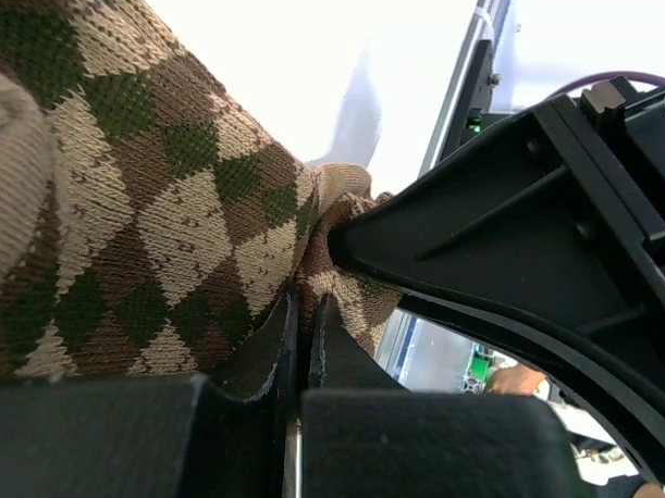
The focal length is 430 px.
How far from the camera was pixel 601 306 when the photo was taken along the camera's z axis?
0.104 m

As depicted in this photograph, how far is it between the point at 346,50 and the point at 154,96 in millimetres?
103

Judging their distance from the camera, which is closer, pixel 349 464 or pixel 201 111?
pixel 349 464

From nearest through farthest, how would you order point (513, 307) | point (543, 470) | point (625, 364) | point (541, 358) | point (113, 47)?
1. point (543, 470)
2. point (113, 47)
3. point (625, 364)
4. point (513, 307)
5. point (541, 358)

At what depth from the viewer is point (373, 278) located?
0.138 m

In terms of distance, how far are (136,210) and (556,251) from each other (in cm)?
10.3

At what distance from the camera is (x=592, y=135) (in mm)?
108

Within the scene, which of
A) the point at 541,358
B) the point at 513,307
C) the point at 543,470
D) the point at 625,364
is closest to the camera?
the point at 543,470

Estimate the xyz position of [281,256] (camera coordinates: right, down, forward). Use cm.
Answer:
(-1.5, 0.2, 12.4)

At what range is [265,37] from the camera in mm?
118

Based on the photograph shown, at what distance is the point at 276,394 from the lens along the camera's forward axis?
0.069m

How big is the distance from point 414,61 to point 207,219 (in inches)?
7.01

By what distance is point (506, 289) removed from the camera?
0.117 m

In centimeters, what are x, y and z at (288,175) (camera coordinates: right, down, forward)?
(-1.2, -2.0, 11.5)

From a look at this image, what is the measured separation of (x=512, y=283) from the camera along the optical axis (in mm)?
117

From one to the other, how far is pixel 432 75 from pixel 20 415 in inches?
10.84

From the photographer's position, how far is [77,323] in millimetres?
74

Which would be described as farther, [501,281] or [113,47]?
[501,281]

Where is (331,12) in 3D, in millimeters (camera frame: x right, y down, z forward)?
(0, -81, 146)

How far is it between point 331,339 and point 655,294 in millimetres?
70

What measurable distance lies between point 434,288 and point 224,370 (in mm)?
68

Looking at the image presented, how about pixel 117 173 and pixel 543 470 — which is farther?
pixel 117 173

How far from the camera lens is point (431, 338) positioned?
15.07 inches
